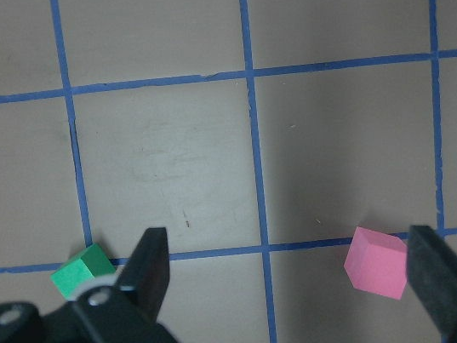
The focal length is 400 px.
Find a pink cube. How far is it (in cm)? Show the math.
Location: (377, 254)
Edge pixels: (370, 291), (385, 234)
Size in pixels = √((385 − 370)² + (291 − 234)²) = 59 px
Actual size ≈ 7.5 cm
Distance from the camera = focal length × actual size ÷ size in pixels = 400 × 7.5 ÷ 59 = 50.8 cm
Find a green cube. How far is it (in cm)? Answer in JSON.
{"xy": [90, 264], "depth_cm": 50.3}
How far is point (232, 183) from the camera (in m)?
0.526
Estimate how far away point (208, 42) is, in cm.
50.5
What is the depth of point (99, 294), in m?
0.099
